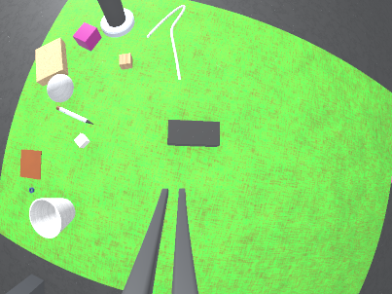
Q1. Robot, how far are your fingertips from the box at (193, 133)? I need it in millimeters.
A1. 275 millimeters

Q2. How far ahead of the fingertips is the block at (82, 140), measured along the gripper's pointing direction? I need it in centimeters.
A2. 26.9 centimeters

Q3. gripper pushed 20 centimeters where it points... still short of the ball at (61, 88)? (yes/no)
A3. yes

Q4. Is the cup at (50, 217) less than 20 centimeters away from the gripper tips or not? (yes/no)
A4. no

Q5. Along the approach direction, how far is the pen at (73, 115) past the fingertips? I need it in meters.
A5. 0.296 meters

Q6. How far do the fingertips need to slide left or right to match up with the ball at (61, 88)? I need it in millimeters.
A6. left: 264 millimeters

